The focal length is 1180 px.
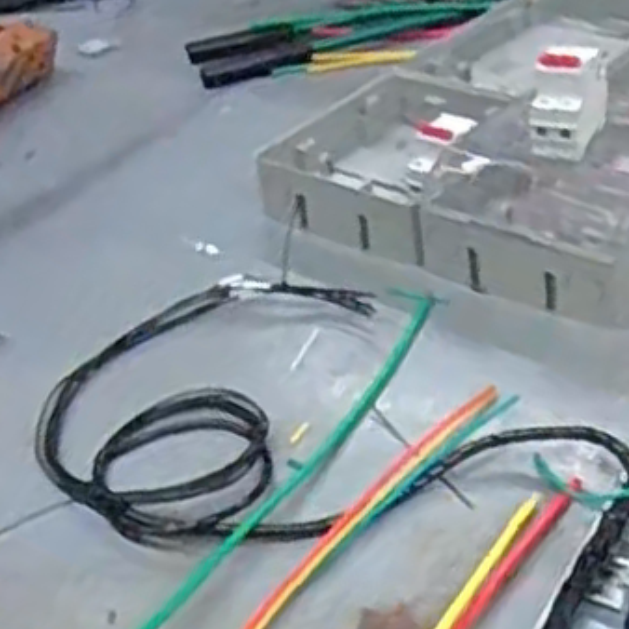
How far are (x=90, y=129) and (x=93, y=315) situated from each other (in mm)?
372

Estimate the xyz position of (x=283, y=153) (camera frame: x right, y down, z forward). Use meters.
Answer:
(-0.027, -0.142, 1.047)

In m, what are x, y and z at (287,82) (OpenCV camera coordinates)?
(-0.028, -0.246, 1.258)

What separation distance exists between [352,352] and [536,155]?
0.197 m

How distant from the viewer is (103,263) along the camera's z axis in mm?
993

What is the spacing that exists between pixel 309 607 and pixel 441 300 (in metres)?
0.306

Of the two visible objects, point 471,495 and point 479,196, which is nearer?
point 471,495

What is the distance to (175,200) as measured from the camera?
3.531 feet

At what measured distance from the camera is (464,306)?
2.905ft

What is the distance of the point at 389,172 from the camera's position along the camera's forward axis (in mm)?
1059

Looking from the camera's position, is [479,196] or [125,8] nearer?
[479,196]

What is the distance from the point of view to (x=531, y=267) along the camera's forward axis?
86.5 centimetres

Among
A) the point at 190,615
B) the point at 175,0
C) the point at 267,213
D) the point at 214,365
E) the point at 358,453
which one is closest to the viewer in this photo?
the point at 190,615

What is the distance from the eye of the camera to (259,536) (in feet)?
2.303

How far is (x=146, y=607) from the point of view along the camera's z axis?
67.9 centimetres

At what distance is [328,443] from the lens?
2.535 feet

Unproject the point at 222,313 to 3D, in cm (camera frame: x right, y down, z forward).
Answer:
(-6.9, -0.1, 90.2)

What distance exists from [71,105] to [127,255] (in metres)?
0.358

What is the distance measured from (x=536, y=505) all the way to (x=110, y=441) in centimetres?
28.9

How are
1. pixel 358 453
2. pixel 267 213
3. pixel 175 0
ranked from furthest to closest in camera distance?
pixel 175 0 > pixel 267 213 > pixel 358 453

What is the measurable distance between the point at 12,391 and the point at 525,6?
69.5cm

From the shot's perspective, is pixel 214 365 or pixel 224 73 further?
pixel 224 73

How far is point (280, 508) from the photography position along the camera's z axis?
2.402ft
